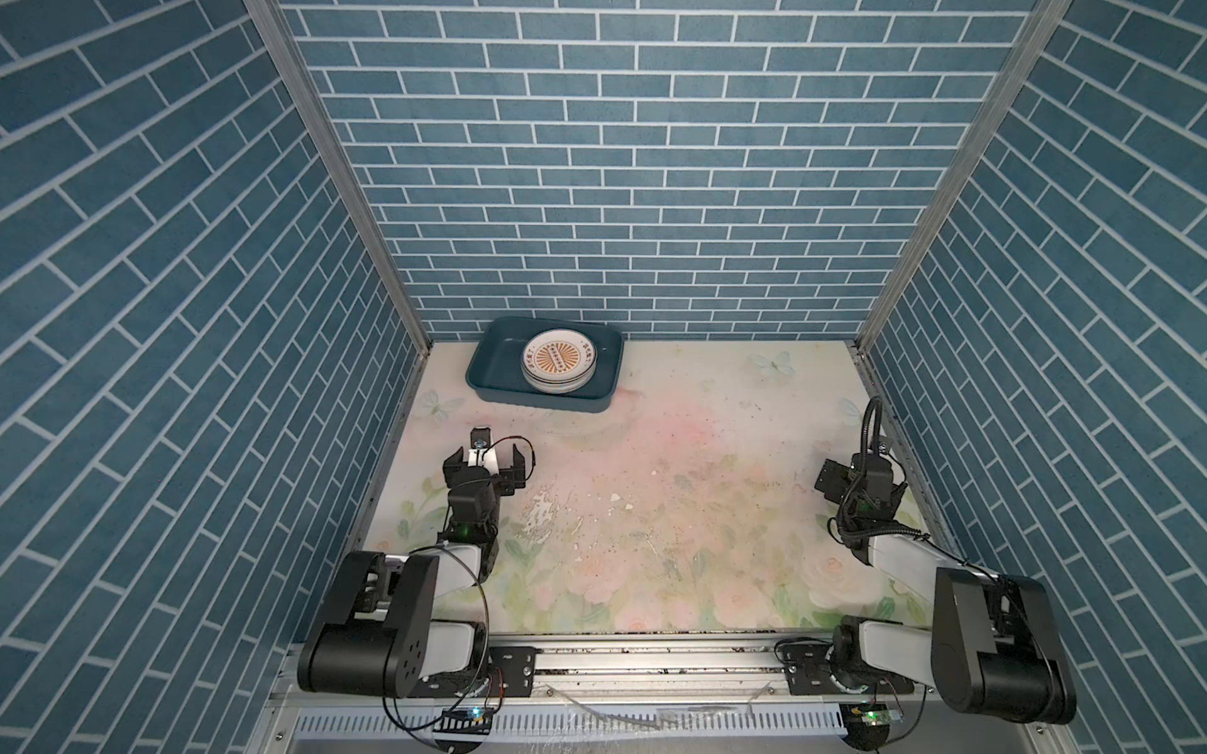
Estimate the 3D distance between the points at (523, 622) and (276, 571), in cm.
40.6
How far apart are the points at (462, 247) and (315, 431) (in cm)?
49.3
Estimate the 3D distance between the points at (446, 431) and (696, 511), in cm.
59.9
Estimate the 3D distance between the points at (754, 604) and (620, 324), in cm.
74.3
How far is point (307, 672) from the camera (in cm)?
41.8
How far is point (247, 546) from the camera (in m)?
0.688
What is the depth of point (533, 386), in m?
1.114
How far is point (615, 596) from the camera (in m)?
0.833
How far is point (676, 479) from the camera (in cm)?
98.8
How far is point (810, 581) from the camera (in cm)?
85.0
